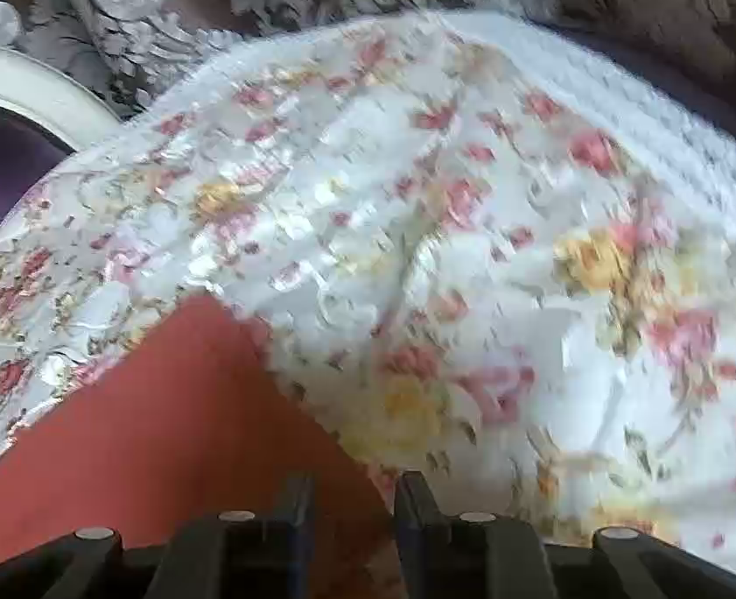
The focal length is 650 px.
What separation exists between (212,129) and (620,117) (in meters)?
0.26

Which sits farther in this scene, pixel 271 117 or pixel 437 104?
pixel 271 117

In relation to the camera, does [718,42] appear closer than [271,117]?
Yes

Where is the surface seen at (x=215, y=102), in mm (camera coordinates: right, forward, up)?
(-108, 449, 143)

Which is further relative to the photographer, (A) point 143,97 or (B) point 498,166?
(A) point 143,97

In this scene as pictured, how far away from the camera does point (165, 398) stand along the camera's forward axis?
0.24 metres

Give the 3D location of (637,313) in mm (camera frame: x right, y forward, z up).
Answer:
(90, 206, -4)

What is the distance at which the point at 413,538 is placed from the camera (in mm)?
98

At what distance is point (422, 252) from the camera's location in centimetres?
25.9

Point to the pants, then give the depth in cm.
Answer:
(185, 411), 23.6 cm

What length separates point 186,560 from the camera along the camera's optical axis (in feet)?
0.26

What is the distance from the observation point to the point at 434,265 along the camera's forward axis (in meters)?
0.25

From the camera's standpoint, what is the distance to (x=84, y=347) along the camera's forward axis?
0.30 metres

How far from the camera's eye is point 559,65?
331 mm

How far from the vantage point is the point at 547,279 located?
228mm

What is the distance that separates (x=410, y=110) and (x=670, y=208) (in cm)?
15.4

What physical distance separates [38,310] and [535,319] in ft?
0.92
